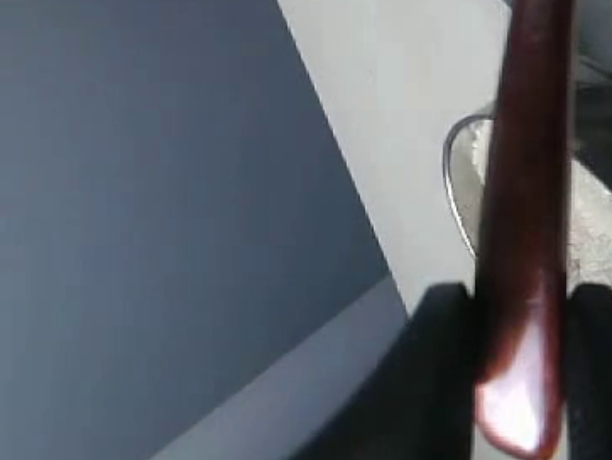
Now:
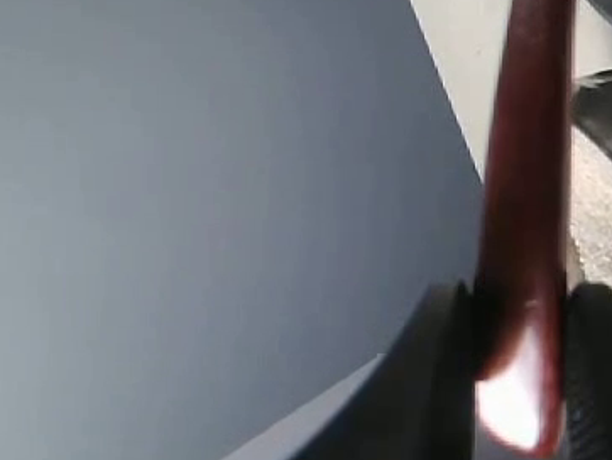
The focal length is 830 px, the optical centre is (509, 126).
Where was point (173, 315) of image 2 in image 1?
[2, 372]
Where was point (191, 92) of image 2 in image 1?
[17, 124]
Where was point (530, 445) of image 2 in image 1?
moved
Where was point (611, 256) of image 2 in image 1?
hidden
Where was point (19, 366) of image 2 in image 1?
out of view
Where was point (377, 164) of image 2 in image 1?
[229, 191]
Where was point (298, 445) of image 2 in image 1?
out of view
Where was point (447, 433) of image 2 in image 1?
on the gripper
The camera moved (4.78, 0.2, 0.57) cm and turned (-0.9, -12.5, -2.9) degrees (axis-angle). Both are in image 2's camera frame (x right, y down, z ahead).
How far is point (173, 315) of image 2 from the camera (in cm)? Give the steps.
Match in image 1: (2, 372)
Lens distortion: too large to triangulate
Depth ≈ 92.9 cm
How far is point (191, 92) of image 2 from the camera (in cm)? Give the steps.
Match in image 1: (17, 124)
Lens distortion: too large to triangulate
Depth ≈ 84.4 cm
